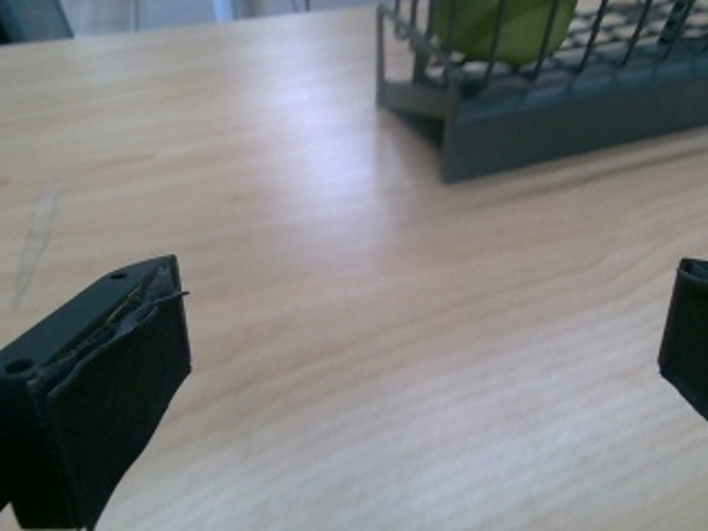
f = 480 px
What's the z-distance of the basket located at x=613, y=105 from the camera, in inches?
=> Somewhere near 9.7 inches.
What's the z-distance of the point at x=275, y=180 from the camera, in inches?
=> Somewhere near 10.1 inches.
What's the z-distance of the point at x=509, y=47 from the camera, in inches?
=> Somewhere near 8.6 inches.
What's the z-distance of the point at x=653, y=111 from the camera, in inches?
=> Somewhere near 10.3 inches.
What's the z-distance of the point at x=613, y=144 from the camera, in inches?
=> Somewhere near 10.6 inches.
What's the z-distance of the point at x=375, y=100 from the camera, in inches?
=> Somewhere near 12.4 inches.
